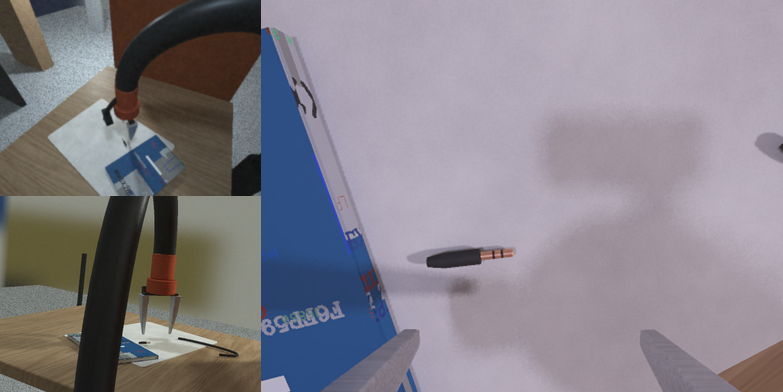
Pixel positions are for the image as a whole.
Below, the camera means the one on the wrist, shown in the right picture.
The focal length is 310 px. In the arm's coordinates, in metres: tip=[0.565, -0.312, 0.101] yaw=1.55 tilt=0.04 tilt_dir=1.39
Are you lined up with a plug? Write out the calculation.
Plug: at (465, 258)
Spot straight below the gripper: (526, 294)
Offset right in the image: about -0.025 m
Offset up in the image: about 0.019 m
Image right, in the arm's axes = (cos(yaw), sin(yaw)) = (cos(1.55), sin(1.55)) = (0.021, 1.000)
Image up, in the arm's axes = (-sin(yaw), cos(yaw)) = (-1.000, 0.021)
Move = offset right * image right + offset up * image up = -0.025 * (0.021, 1.000) + 0.019 * (-1.000, 0.021) = (-0.020, -0.025) m
New position = tip + move = (0.565, -0.312) + (-0.020, -0.025) = (0.545, -0.337) m
Distance to move = sqrt((-0.020)^2 + (-0.025)^2) = 0.032 m
Lined up (within 0.02 m)? 0.032 >= 0.02, so no
